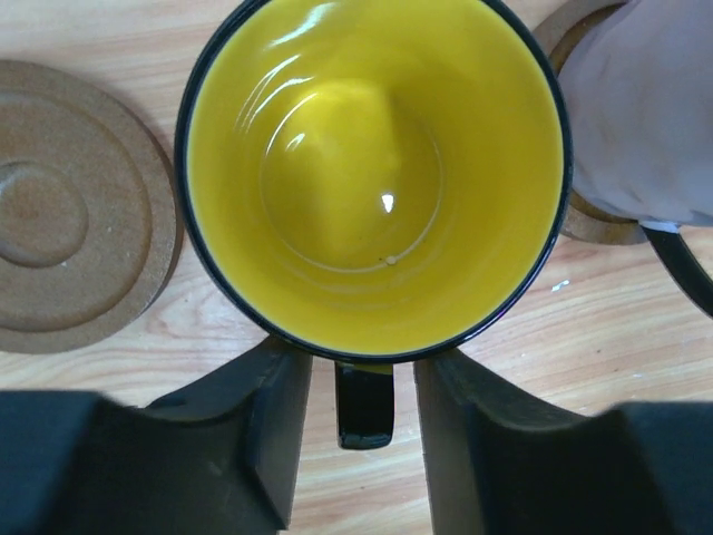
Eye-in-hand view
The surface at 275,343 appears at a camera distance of 0.11 m.
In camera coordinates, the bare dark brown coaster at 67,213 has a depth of 0.17 m.
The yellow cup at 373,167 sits 0.15 m from the camera.
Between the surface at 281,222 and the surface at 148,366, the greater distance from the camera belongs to the surface at 148,366.
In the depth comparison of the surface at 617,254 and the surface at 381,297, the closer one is the surface at 381,297.
